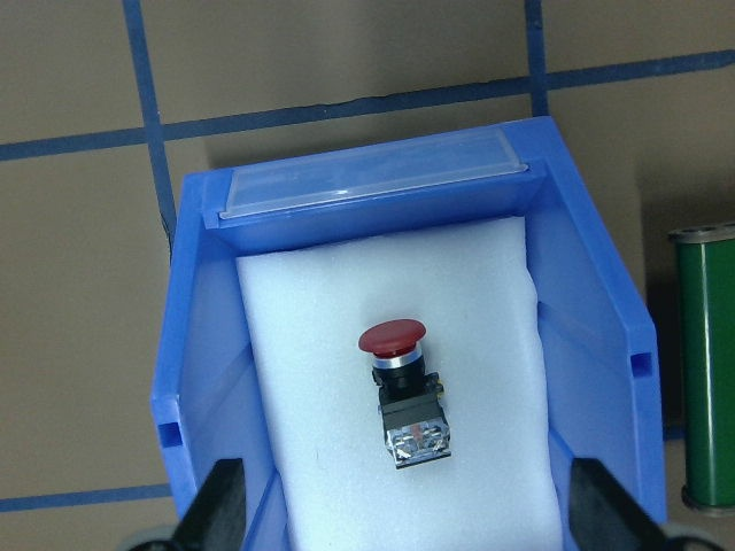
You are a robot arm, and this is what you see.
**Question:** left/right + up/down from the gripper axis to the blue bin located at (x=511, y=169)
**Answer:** Right 5.7 cm, then up 9.9 cm.

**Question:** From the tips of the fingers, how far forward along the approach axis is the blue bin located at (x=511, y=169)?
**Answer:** 11.9 cm.

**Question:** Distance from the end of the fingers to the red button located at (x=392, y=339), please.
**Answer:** 12.6 cm.

